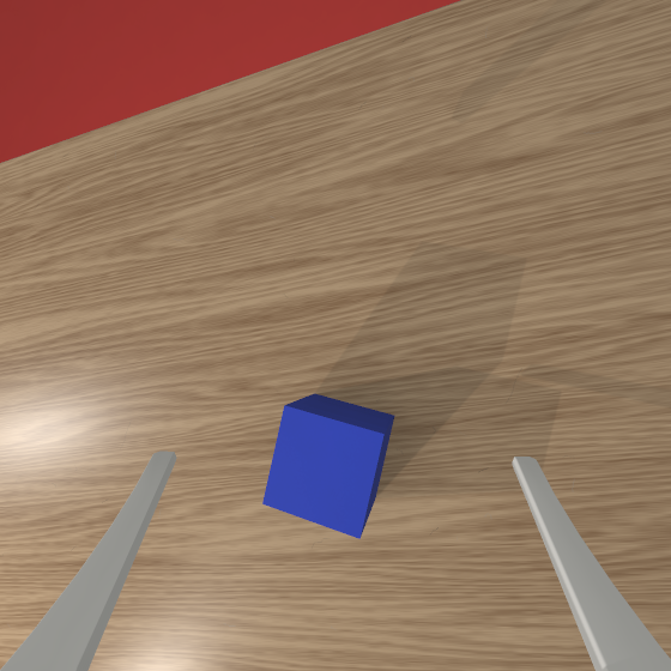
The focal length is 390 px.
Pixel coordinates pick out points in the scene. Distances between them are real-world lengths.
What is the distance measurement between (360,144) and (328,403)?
124 mm

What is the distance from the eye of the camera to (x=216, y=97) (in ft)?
0.687

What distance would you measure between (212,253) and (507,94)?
0.158 metres

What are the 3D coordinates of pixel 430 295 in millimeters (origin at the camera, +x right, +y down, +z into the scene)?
(43, -18, 180)

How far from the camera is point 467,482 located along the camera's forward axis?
6.84 inches

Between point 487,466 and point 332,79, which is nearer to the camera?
point 487,466

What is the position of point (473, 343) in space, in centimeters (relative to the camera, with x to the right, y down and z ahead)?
(6.1, 0.3, 17.5)

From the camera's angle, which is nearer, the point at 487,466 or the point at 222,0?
the point at 487,466

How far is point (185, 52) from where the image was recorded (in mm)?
1089

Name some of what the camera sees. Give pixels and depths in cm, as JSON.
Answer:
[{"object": "cube", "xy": [328, 463], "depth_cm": 14.8}]

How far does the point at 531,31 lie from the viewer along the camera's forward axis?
172 mm

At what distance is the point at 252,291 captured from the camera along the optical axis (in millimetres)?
201

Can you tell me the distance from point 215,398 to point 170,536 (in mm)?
78

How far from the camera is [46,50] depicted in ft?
3.970

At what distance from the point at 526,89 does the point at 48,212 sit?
26.4 cm

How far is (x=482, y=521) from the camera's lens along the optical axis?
17.2 cm

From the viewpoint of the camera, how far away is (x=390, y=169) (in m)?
0.186

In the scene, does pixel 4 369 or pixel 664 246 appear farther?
pixel 4 369
